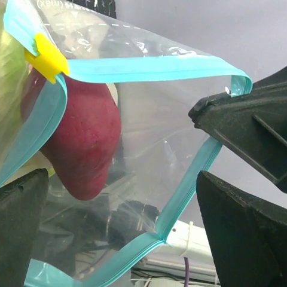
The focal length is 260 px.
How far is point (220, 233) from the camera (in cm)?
11.4
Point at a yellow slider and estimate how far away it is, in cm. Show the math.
Pixel: (46, 57)
Edges: (37, 69), (57, 49)
Size in pixels = sqrt((57 - 37)^2 + (69 - 49)^2) = 28 px
Real size ≈ 1.2 cm
Depth = focal length * real size / size in pixels = 260 * 1.2 / 28 = 11.1 cm
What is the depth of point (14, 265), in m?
0.107
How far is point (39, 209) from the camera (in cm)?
13.8
